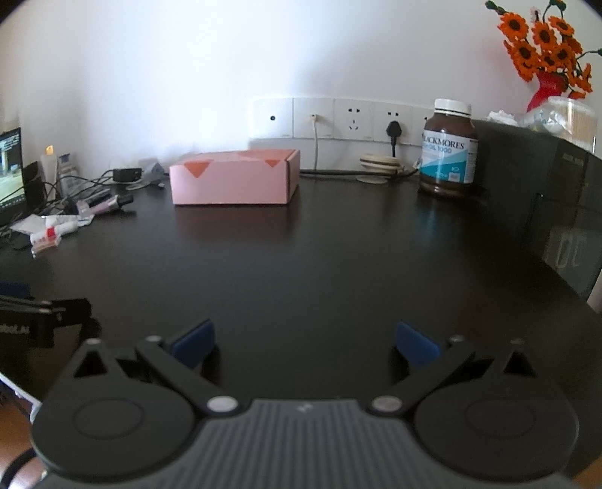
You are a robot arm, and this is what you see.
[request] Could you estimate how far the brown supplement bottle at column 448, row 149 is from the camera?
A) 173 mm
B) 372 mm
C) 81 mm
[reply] B
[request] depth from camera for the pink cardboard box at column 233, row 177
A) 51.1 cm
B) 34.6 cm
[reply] B
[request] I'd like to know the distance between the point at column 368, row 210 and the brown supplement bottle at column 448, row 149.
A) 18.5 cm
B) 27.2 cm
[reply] A
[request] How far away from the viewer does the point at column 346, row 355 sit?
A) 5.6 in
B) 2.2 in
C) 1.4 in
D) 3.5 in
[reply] A
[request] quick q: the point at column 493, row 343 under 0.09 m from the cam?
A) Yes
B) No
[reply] B
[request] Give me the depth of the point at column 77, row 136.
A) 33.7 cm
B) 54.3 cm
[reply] B
